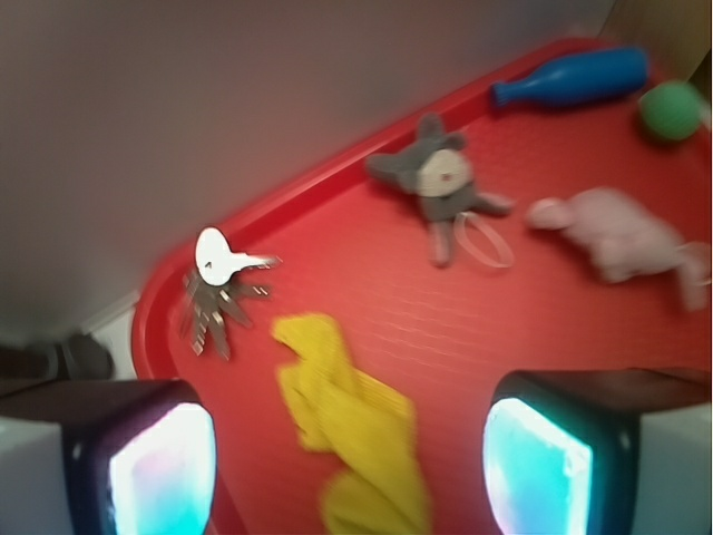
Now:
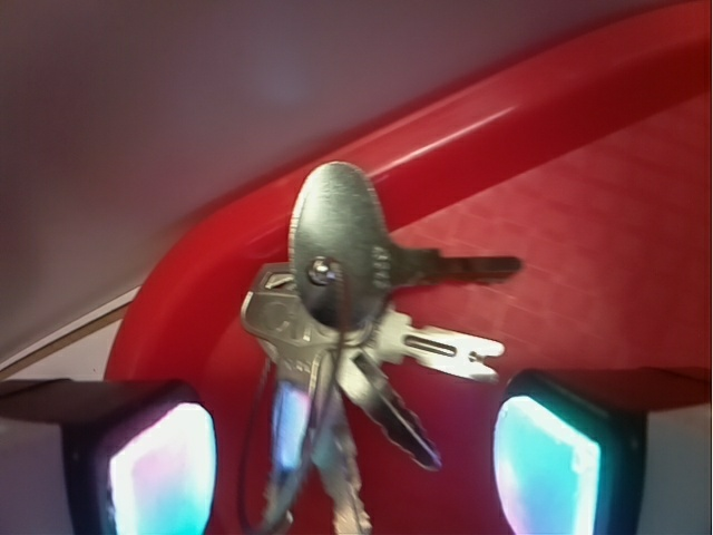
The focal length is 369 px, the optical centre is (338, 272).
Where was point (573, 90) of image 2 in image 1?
[292, 196]
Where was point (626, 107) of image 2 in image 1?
[317, 199]
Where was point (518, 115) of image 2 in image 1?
[275, 206]
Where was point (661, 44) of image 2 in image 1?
[322, 176]
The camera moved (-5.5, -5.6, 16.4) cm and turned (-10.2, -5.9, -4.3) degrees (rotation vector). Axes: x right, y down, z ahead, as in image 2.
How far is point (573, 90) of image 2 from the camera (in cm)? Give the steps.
In image 1: (292, 196)
Lens distortion: too large to triangulate
Depth ≈ 8.1 cm
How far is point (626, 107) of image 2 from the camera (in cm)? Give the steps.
In image 1: (317, 199)
Lens distortion: too large to triangulate
Depth ≈ 8.5 cm
